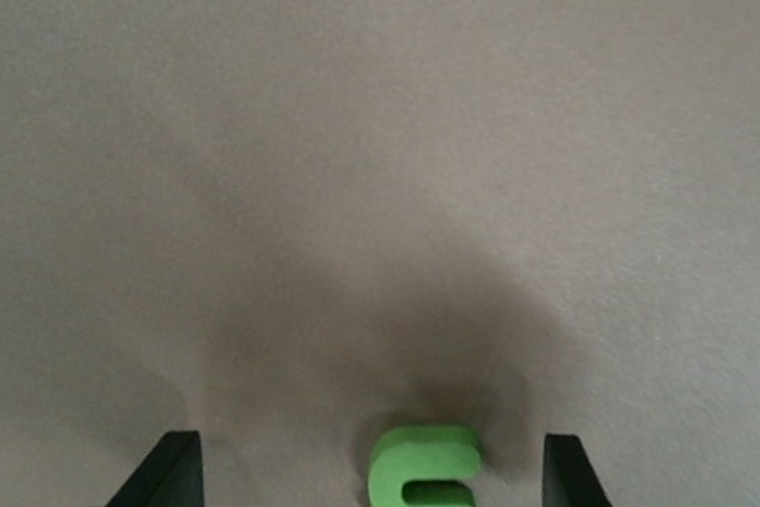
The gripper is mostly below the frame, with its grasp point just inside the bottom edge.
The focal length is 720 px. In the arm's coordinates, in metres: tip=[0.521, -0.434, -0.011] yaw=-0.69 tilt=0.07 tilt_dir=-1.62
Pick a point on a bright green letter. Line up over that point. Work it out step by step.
Bright green letter: at (426, 481)
Where the gripper would land: (371, 486)
Offset right in the picture ≈ 0.012 m
Offset up in the picture ≈ 0.002 m
Picture right, in the arm's axes = (cos(yaw), sin(yaw)) = (cos(-0.69), sin(-0.69)) = (0.771, -0.637)
Picture up, in the arm's axes = (-sin(yaw), cos(yaw)) = (0.637, 0.771)
Move = offset right × picture right + offset up × picture up = 0.012 × (0.771, -0.637) + 0.002 × (0.637, 0.771) = (0.011, -0.006) m
Goal = tip + move = (0.521, -0.434) + (0.011, -0.006) = (0.532, -0.440) m
Distance to move = √(0.011² + (-0.006)²) = 0.013 m
Lined up already (within 0.02 m)? 0.013 < 0.02, so yes
